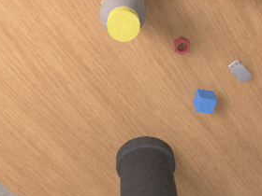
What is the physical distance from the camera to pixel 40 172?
542mm

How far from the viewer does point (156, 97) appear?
0.469 m

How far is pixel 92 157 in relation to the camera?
20.76 inches

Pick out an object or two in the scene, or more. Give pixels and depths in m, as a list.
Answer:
- nut (182,49): 0.424 m
- block (205,101): 0.447 m
- bottle (123,7): 0.298 m

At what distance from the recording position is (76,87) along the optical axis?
45.6 cm

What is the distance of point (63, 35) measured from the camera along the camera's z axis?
16.27 inches

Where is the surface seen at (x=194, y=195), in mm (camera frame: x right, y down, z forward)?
(105, 162, 581)

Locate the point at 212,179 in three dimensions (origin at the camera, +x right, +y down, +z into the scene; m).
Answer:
(0.132, 0.131, 0.561)

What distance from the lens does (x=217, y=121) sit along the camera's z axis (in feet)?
1.624

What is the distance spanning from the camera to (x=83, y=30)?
0.410 meters

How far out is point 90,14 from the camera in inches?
15.69
